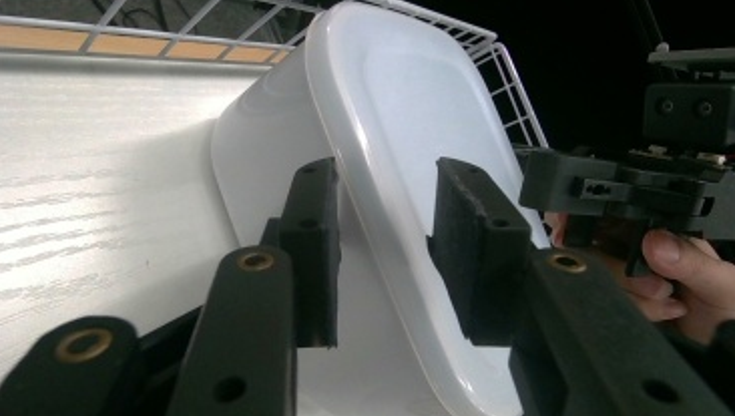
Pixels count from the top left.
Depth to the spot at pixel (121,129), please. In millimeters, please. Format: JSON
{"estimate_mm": 238}
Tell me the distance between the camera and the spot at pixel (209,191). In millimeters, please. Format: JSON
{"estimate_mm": 268}
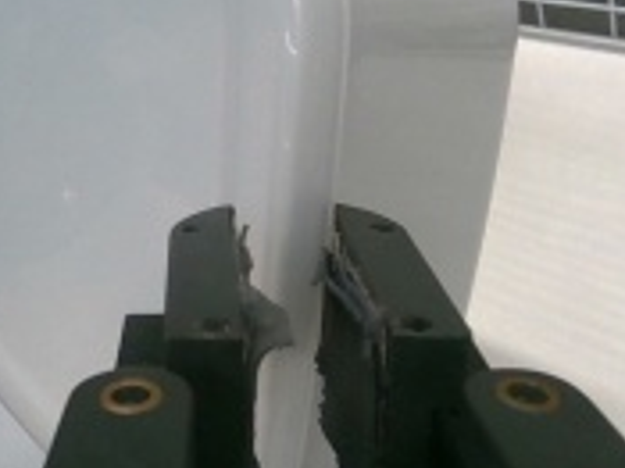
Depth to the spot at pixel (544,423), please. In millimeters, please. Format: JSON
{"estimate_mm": 64}
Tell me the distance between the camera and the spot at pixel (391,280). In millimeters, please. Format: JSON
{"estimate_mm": 83}
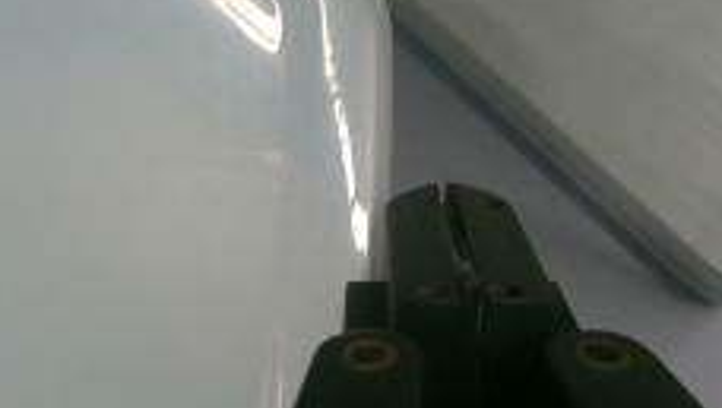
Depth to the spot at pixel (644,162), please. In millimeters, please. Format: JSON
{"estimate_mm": 155}
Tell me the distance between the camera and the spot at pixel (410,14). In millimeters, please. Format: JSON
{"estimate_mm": 172}
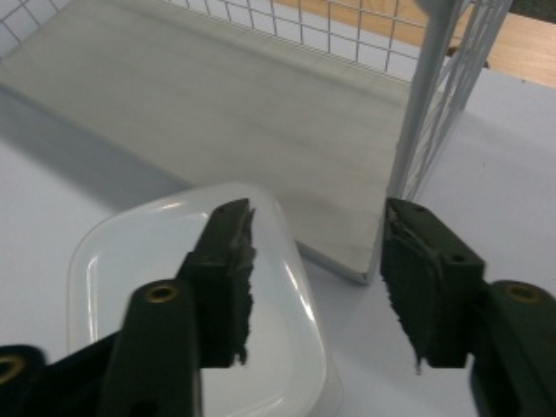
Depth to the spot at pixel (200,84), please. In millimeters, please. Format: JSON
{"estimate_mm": 321}
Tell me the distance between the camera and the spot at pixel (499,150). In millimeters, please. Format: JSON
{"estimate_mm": 262}
